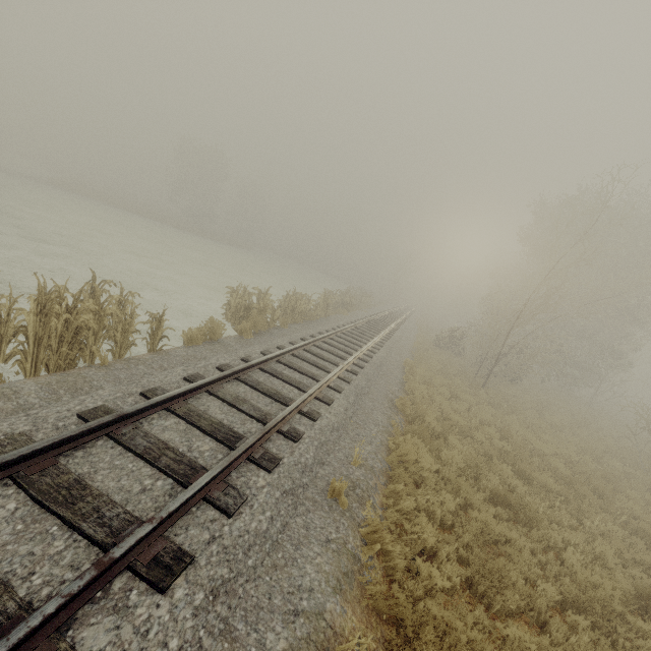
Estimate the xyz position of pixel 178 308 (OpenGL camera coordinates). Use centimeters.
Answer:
(-586, 67, -1298)

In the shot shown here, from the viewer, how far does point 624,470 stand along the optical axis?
13.3m

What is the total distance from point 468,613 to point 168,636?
12.8 feet

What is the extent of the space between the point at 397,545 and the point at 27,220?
73.5ft

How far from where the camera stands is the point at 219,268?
26547 mm

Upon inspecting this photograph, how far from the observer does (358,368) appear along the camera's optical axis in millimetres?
11156

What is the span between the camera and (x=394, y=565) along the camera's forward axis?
4.48m

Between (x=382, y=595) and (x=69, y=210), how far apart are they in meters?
32.0

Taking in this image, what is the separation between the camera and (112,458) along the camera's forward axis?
154 inches

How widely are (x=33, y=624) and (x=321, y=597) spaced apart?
246 cm

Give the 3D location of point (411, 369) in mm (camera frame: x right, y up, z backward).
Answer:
(3734, -1922, -14141)

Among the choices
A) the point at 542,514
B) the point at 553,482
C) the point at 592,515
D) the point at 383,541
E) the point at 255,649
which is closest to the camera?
the point at 255,649

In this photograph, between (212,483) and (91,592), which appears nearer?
(91,592)

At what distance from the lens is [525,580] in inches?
215

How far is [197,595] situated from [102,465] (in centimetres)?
186

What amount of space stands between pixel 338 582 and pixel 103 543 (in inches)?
97.3

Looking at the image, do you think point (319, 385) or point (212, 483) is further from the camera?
point (319, 385)

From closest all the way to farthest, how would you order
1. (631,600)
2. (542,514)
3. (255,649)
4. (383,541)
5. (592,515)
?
(255,649) < (383,541) < (631,600) < (542,514) < (592,515)

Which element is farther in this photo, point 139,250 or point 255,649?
point 139,250

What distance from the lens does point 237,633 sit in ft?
9.37

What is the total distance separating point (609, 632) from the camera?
16.0ft
